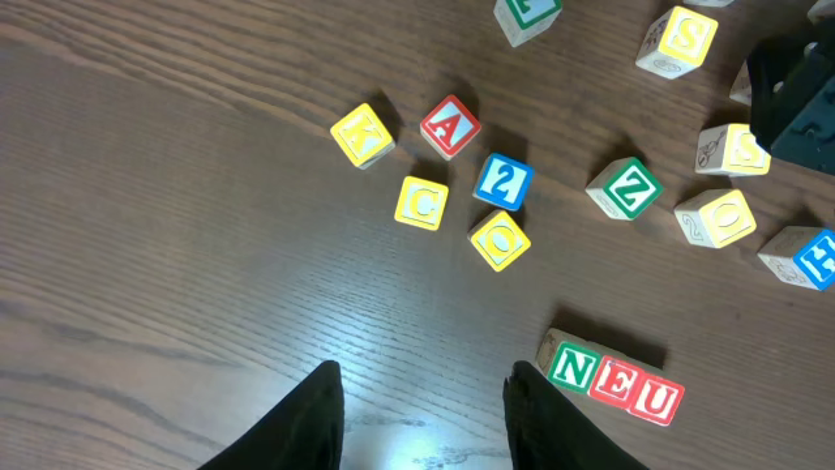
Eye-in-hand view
From the green-edged cube at [517, 21] to the yellow-faced cube at [500, 240]: what is the 3D move in camera-relative left/right, up/down and forward/back? left by 9mm; down by 138mm; forward by 11mm
Is the yellow-faced cube at [500, 240] too wide for a 14mm grip? yep
